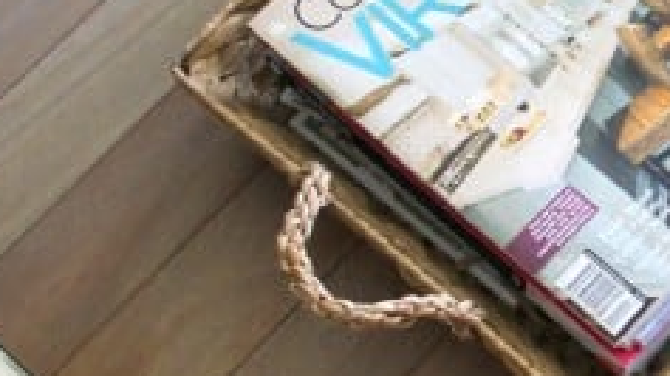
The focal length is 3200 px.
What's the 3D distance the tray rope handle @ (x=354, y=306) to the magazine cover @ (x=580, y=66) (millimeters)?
Approximately 180 millimeters.
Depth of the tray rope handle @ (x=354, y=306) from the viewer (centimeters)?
Approximately 157 centimeters.
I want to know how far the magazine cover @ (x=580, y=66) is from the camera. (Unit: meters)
1.65 meters.
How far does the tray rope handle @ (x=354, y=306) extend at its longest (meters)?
Estimated 0.11 meters.
